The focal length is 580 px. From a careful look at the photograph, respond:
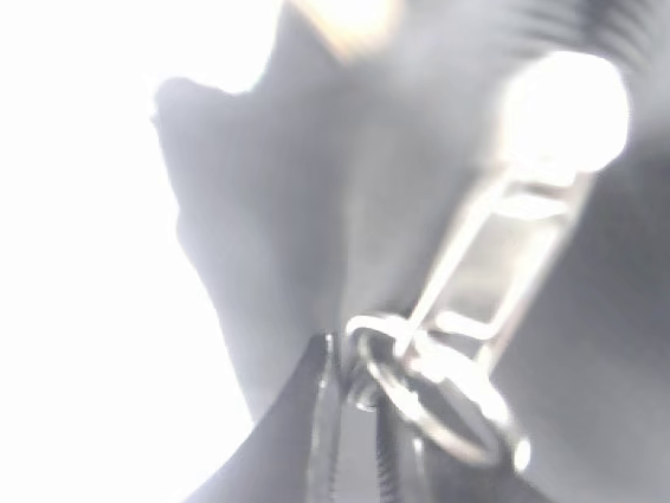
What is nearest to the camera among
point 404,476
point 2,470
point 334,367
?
point 404,476

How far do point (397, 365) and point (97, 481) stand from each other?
12.6 centimetres

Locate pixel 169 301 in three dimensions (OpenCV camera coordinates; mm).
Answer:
(-57, 17, 204)

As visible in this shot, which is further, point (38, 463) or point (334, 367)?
point (38, 463)

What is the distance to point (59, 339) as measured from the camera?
20.3cm

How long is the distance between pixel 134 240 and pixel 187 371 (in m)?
0.050

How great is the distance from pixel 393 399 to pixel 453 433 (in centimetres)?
1.2

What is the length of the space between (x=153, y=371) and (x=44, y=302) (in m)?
0.046

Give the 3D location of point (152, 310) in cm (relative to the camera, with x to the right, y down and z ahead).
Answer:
(-6.3, 2.0, 20.4)

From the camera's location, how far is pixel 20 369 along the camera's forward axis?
0.200 metres

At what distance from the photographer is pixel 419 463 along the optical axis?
0.247ft

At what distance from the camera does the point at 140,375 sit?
197 mm

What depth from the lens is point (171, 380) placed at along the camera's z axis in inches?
7.70

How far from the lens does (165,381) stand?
7.70 inches

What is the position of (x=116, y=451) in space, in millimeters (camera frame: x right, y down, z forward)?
(-68, 62, 188)

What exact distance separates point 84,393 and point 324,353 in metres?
0.122

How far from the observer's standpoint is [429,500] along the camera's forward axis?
67 millimetres

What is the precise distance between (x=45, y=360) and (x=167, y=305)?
0.043 m

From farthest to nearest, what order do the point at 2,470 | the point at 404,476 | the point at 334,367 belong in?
the point at 2,470 > the point at 334,367 > the point at 404,476

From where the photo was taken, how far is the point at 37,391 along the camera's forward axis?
7.76 inches

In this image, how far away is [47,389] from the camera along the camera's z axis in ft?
0.646

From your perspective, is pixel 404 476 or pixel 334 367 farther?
pixel 334 367
